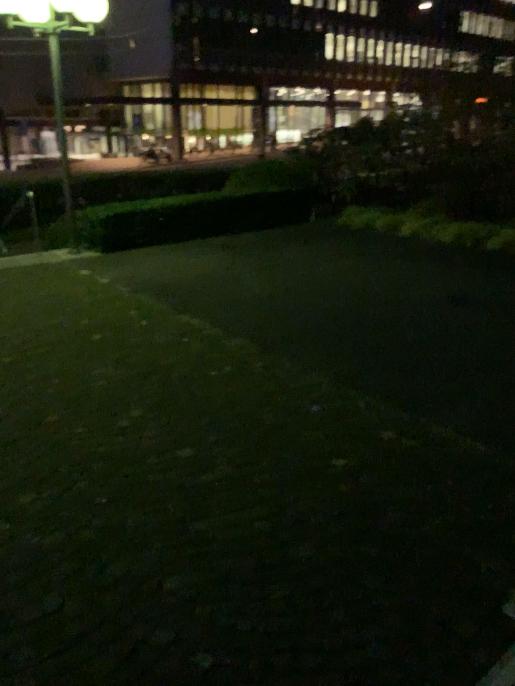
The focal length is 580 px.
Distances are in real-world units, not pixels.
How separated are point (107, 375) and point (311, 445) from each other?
1864 mm

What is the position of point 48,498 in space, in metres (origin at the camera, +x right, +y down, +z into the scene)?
(-1.13, 0.88, 3.12)

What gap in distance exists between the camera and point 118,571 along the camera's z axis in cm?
262

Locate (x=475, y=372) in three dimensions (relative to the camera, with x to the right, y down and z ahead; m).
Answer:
(1.77, 0.30, 4.68)

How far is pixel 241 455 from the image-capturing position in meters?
3.52

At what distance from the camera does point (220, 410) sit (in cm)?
409

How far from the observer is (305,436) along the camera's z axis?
12.3 ft

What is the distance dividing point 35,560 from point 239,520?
985 millimetres

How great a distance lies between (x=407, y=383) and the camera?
14.9 ft

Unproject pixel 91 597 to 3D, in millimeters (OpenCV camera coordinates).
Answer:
(-714, 1134, 2488)

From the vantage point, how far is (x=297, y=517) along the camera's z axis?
2967mm

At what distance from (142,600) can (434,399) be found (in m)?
2.63

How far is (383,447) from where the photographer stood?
143 inches

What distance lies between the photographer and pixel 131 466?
3408mm

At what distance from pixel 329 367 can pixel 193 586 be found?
2.62 meters

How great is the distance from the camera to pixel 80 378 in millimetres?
4586
